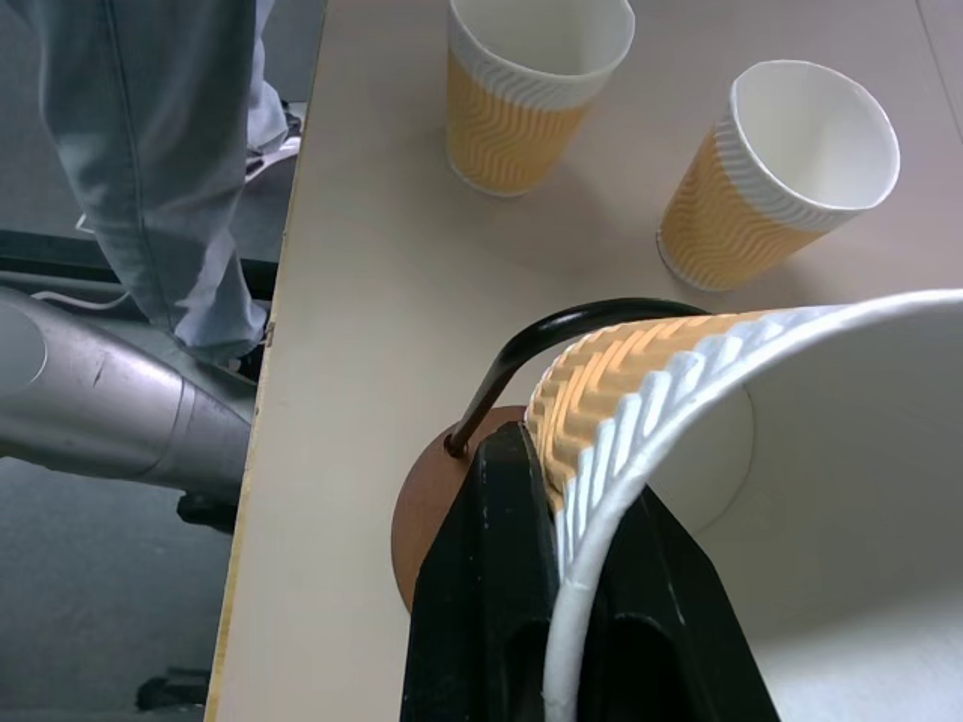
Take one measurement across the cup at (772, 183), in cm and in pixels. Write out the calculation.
Actual size ≈ 6.8 cm
Endpoints: (727, 105), (807, 243)
Apparent size = √((807 - 727)² + (243 - 105)²) = 160 px
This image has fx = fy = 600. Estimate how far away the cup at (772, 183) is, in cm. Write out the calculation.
Distance = focal length × actual size / apparent size = 600 × 6.8 / 160 = 25.5 cm
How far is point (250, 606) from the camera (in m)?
0.22
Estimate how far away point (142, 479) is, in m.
0.45
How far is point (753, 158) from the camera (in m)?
0.23
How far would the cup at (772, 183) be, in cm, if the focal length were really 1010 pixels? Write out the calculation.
Distance = focal length × actual size / apparent size = 1010 × 6.8 / 160 = 42.9 cm
